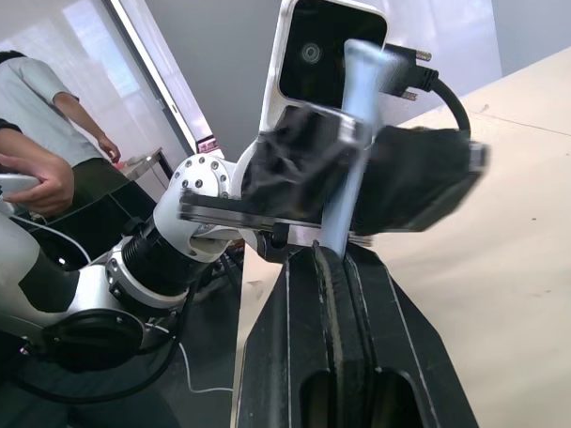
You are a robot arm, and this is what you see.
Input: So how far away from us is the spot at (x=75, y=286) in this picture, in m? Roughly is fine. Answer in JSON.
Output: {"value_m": 0.28}
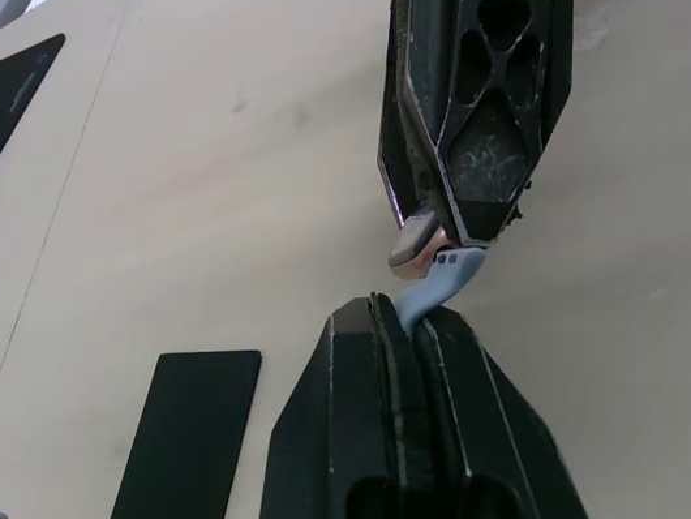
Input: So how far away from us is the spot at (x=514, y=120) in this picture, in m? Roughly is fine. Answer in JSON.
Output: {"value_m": 0.08}
